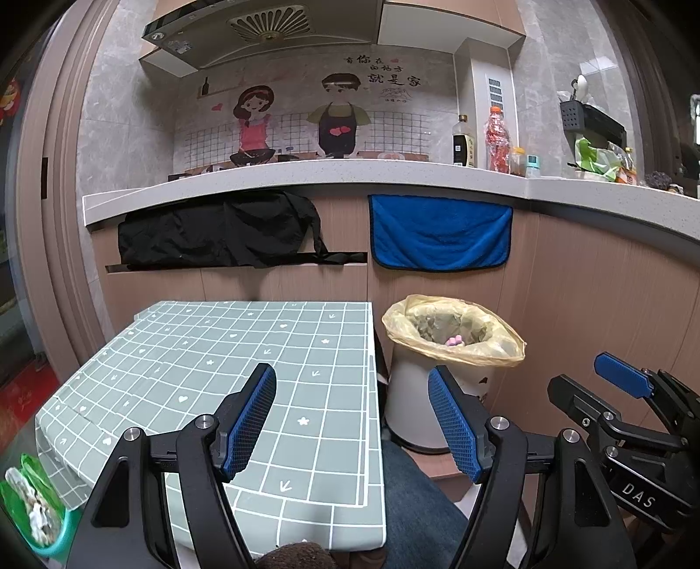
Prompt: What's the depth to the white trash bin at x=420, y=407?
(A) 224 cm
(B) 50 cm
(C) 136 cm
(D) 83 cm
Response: B

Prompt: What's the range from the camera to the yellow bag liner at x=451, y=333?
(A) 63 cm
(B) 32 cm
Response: A

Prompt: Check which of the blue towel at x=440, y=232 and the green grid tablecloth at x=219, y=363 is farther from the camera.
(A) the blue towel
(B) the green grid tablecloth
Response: A

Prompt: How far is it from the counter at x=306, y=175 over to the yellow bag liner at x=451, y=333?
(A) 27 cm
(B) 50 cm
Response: B

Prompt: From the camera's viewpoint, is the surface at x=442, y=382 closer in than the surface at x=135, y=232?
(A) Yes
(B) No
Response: A

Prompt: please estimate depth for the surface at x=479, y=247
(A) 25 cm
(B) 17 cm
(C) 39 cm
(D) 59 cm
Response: D

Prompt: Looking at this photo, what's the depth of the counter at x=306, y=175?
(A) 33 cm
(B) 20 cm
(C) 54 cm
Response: C

